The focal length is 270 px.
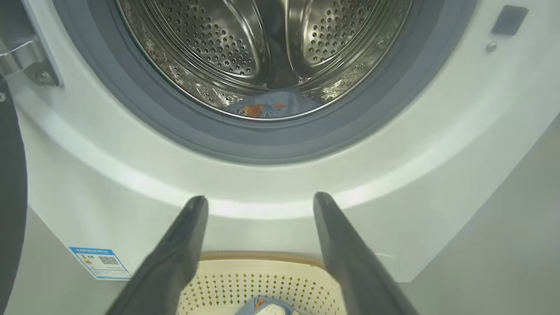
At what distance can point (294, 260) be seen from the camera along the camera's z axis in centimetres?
38.7

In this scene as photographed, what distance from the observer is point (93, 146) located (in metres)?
0.262

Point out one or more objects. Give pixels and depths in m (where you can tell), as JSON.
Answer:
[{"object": "steel drum", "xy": [268, 30]}, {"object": "basket", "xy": [257, 260], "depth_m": 0.388}]

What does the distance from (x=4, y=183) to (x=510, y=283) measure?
76.1 cm

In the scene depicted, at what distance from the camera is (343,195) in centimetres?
33.1

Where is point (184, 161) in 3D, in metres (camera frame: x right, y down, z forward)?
(-0.104, 0.005, 0.289)

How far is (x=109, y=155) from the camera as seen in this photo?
27.3cm

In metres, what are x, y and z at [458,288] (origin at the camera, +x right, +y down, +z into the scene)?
(0.329, 0.242, 0.503)

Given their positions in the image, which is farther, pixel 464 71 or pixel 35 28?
pixel 464 71

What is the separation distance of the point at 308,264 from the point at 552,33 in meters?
0.353

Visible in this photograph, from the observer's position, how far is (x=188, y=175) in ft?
0.997

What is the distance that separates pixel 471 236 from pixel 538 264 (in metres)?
0.130

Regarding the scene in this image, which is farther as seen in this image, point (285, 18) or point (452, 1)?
point (285, 18)

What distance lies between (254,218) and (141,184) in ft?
0.457

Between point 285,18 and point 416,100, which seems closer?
point 416,100

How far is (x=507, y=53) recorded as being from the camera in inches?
8.91

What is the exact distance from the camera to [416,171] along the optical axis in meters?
0.299

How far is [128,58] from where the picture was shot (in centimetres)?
23.3
